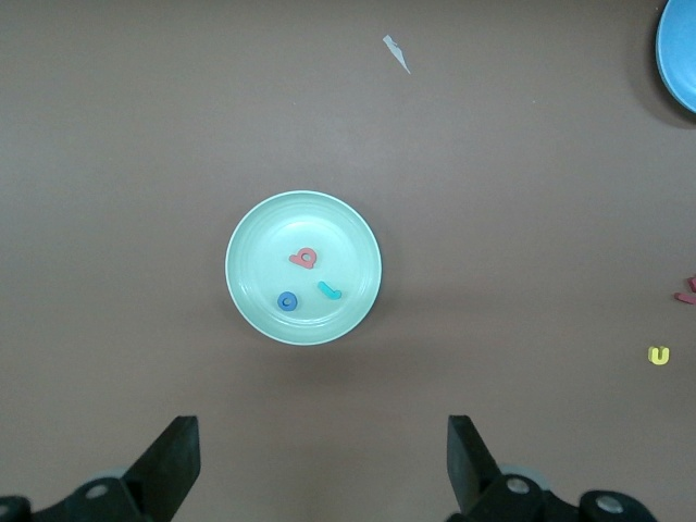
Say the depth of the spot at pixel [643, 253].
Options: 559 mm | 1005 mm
559 mm
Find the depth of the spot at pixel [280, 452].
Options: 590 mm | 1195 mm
590 mm
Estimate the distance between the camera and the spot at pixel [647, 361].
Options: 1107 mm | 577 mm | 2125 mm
577 mm
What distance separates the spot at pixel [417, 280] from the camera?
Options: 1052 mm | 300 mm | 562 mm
562 mm
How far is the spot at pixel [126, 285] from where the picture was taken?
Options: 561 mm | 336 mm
561 mm
